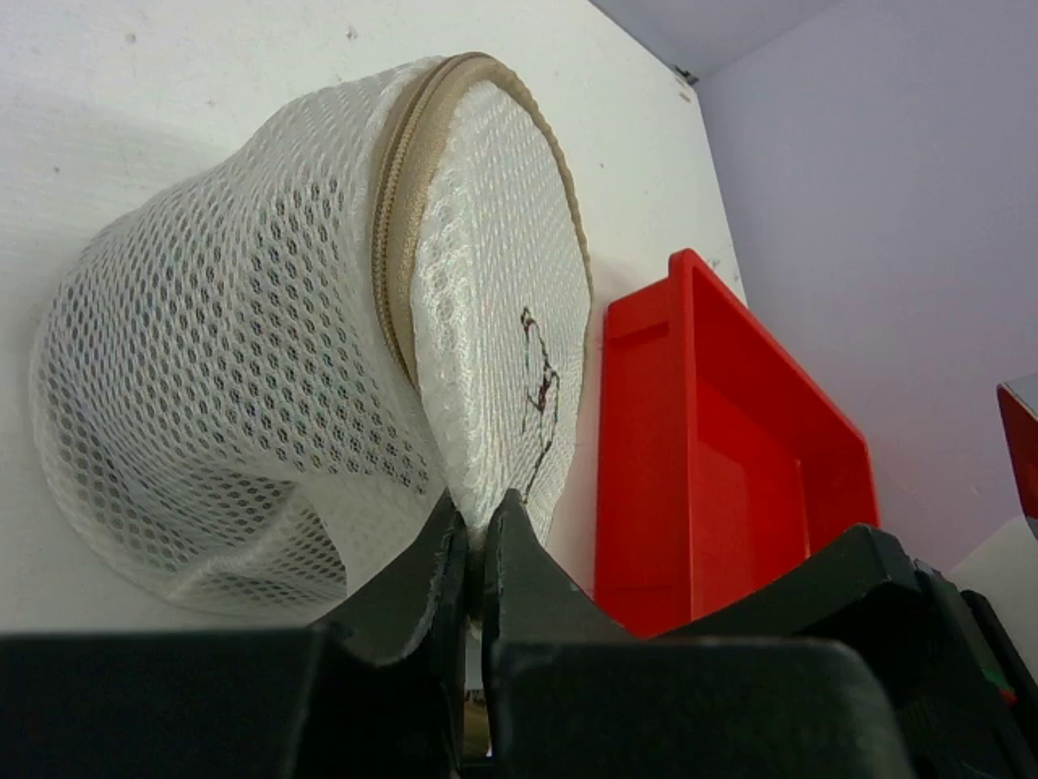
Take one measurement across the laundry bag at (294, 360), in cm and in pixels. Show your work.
True span ≈ 17.9 cm
Endpoints: (38, 446), (586, 264)
Apparent span = sqrt((586 - 38)^2 + (446 - 264)^2) = 577 px
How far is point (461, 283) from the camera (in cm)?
12.5
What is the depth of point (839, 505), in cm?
70.0
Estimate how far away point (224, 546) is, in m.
0.194
